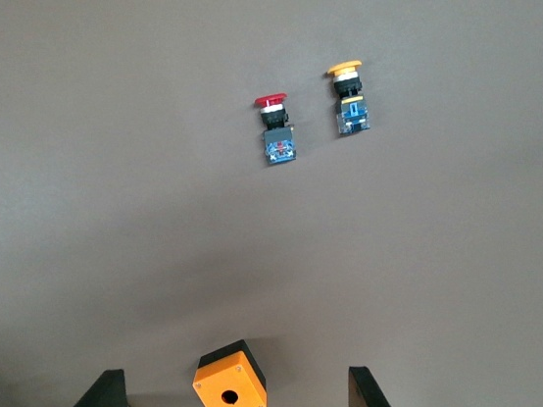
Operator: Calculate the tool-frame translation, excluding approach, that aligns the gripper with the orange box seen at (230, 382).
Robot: left by 2.6 cm, down by 16.4 cm
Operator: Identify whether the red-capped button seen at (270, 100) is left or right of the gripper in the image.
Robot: right
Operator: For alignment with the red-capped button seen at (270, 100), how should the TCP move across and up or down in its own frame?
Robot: right by 2.3 cm, up by 18.2 cm
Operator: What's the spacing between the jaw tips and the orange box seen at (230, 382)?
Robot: about 34.8 cm
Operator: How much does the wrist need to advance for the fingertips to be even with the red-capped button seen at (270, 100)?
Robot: about 28.9 cm
